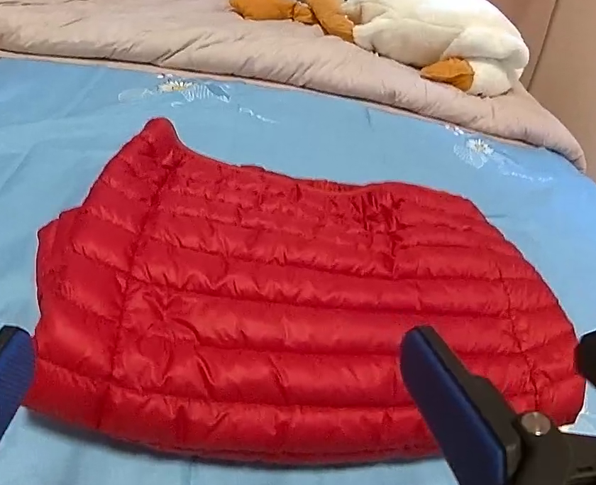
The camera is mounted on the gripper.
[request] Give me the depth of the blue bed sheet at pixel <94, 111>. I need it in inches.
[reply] ~21.4 in
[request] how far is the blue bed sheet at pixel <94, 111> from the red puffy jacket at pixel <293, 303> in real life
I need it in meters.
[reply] ~0.451 m
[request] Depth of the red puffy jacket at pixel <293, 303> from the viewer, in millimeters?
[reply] ~267 mm
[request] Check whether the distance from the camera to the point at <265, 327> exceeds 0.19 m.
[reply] Yep
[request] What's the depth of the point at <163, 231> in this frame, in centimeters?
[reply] ~27.4 cm
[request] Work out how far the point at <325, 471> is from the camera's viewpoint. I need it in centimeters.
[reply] ~26.7 cm
